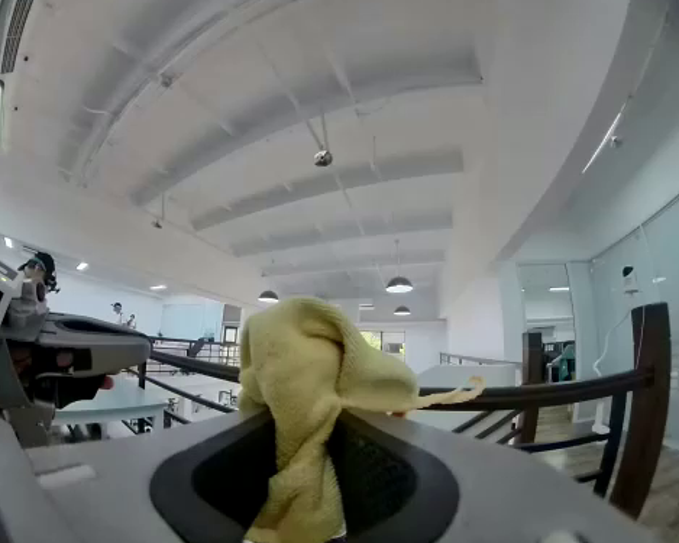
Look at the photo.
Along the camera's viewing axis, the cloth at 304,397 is 0.07 meters out.
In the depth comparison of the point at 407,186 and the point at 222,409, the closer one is the point at 222,409.
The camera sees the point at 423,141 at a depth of 2.74 meters.
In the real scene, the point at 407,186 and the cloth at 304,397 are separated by 3.82 meters, point to point.
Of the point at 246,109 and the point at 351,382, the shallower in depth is the point at 351,382.
